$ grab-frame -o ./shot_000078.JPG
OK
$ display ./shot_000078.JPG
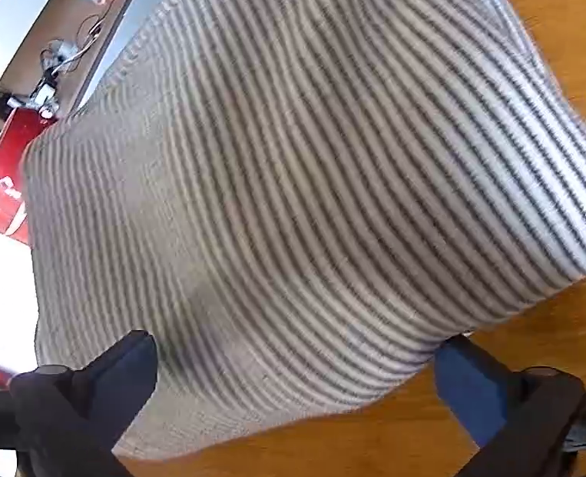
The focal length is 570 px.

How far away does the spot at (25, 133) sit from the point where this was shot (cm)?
Approx. 92.4 cm.

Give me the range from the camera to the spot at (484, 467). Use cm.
Approx. 6.6 cm.

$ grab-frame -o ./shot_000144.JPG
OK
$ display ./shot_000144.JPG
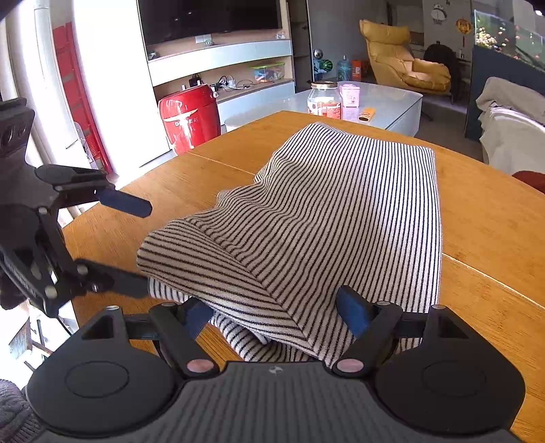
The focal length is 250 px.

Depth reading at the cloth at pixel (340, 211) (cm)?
Approx. 21.3 cm.

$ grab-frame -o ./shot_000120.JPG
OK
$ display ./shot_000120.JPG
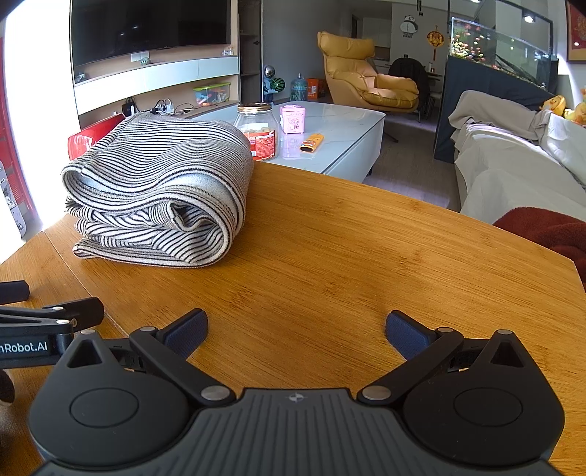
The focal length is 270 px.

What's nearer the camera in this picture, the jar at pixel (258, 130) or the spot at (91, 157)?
The spot at (91, 157).

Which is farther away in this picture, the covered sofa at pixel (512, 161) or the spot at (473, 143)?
The spot at (473, 143).

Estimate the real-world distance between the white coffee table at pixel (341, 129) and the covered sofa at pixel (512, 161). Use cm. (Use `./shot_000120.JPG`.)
Approx. 66.7 cm.

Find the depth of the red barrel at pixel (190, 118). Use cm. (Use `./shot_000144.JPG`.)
Approx. 90.3 cm.

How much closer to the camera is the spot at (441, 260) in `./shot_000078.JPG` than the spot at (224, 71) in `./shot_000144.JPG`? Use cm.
202.3 cm.

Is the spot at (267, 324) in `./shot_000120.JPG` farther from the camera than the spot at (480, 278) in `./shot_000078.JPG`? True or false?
True.

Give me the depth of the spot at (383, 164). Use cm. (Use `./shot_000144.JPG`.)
Approx. 24.6 cm.

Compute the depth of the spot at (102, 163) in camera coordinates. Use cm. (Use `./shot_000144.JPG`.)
Approx. 161.0 cm.

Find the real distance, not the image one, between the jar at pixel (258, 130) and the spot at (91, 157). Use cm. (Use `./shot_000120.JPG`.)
Approx. 49.6 cm.

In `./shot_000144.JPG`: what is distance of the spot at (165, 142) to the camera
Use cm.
Approx. 177.2 cm.

